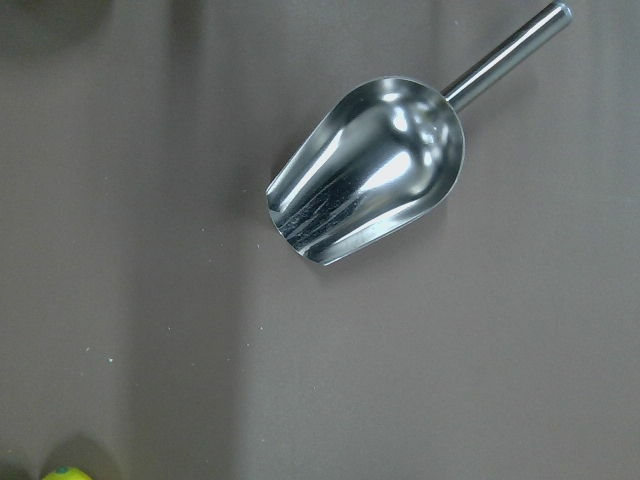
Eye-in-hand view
The estimated distance from the surface at x=594, y=86 to the steel scoop @ x=370, y=170 is 184 millimetres.
Measured from the camera, the steel scoop @ x=370, y=170 is 324 millimetres away.
The surface at x=353, y=83 has a depth from the camera of 347 millimetres.
The surface at x=381, y=337 appears at a camera distance of 351 millimetres.
The Euclidean distance from the surface at x=381, y=337 to the surface at x=453, y=257 measures 81 millimetres.
The surface at x=453, y=257 lies at roughly 349 millimetres from the camera.
